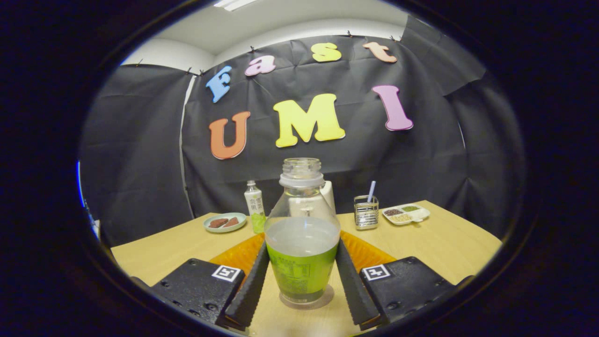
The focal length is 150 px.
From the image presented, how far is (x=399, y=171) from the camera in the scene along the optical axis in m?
0.598

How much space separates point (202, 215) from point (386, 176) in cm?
110.8

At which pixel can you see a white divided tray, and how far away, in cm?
(406, 214), 39.5 cm

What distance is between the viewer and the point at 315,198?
0.357 ft

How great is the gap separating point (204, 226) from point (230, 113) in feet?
2.378

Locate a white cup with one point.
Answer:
(329, 194)

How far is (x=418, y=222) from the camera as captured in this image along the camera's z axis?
337 millimetres

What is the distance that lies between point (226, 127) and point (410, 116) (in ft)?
3.328

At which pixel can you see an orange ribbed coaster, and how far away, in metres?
[369,251], 0.092 metres

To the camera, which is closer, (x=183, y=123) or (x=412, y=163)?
(x=412, y=163)

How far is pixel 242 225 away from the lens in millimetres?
509

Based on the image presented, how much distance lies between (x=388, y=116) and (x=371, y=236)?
61.1cm

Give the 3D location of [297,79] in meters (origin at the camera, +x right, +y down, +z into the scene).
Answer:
(-0.036, -0.596, 0.701)

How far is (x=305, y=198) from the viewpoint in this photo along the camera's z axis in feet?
0.351

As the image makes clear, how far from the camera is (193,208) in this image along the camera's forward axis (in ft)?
2.679

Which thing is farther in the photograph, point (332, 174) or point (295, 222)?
point (332, 174)

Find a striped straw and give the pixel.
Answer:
(371,191)

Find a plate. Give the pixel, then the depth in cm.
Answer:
(224,222), 53.5 cm

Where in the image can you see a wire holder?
[367, 213]

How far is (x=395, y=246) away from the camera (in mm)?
263

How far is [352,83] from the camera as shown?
2.108 feet

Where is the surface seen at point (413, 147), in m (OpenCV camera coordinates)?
(0.533, -0.133, 0.576)

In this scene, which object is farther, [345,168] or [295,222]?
[345,168]
